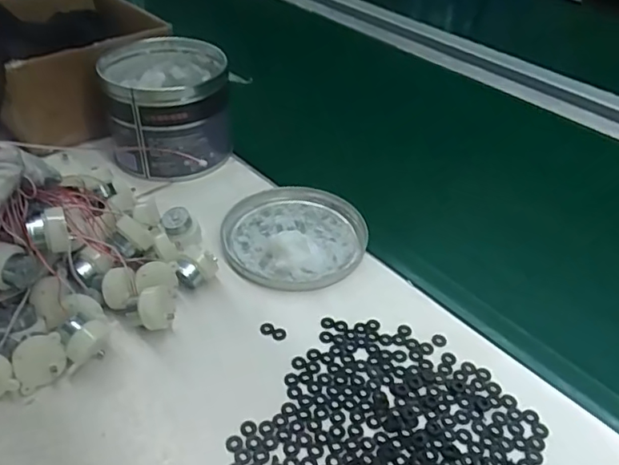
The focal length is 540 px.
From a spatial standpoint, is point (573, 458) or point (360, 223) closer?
point (573, 458)

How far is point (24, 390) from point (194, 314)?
0.423 ft

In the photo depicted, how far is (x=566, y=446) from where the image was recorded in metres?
0.355

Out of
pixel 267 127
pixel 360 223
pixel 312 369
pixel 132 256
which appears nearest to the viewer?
pixel 312 369

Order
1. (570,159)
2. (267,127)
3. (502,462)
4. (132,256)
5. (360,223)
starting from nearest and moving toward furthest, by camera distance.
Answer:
(502,462) < (132,256) < (360,223) < (570,159) < (267,127)

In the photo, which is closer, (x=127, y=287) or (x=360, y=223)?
(x=127, y=287)

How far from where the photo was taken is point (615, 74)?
1.231 metres

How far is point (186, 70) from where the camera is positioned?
1.977ft

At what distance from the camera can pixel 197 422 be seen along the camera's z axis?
13.91 inches

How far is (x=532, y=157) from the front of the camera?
1.065 metres

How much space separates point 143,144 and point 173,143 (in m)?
0.029

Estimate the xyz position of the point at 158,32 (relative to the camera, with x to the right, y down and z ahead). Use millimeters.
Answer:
(-162, -213, 578)

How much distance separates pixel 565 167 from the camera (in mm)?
1057

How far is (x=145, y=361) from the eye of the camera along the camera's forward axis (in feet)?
1.278

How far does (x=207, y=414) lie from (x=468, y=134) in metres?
0.909

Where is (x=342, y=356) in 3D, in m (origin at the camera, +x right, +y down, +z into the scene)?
(0.024, 0.091, 0.398)

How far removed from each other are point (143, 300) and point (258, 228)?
0.143m

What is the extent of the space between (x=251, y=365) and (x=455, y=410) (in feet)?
0.472

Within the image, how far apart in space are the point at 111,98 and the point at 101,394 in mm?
281

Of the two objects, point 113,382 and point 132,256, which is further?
point 132,256

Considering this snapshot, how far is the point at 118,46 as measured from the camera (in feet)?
1.822

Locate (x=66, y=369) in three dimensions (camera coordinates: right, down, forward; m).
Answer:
(-0.165, 0.093, 0.365)

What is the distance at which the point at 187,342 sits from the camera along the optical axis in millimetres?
408
